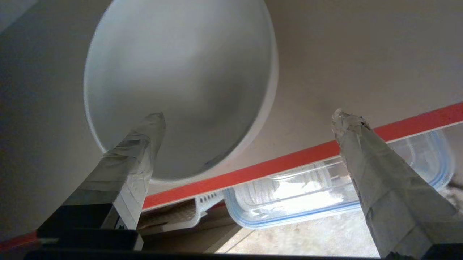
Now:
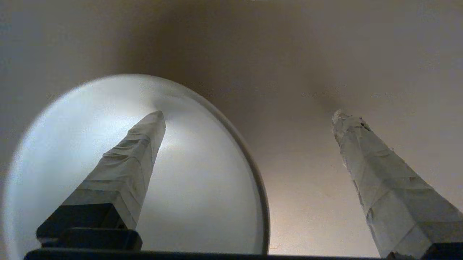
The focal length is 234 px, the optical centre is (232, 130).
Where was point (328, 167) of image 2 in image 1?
[332, 58]
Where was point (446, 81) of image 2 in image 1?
out of view
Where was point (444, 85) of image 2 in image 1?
out of view
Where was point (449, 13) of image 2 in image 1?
out of view
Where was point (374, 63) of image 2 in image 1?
out of view
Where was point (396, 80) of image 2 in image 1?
out of view
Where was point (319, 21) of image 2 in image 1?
out of view
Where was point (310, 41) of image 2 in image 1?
out of view
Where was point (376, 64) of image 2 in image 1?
out of view
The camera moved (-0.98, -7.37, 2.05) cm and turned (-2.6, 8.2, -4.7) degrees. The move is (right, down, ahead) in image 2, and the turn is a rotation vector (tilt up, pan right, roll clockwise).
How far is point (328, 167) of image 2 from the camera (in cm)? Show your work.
Match in image 1: (332, 58)
Lens distortion: small
Without the rotation = (332, 58) rotated by (2.6, -8.2, 4.7) degrees = (301, 57)
Parallax in y = 57 - 167 = -110 px
Pixels from centre = 57 - 130 = -73 px
Depth = (focal length * move down - pixels from centre * move ahead) / parallax = (234 * (-7.37) - (-73) * 2.05) / (-110) = (-1724.58 - (-149.65)) / (-110) = -1574.93 / (-110) = 14.3 cm
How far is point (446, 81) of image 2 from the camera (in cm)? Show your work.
Match in image 1: out of view, so can't triangulate
Depth ~ 12.6 cm
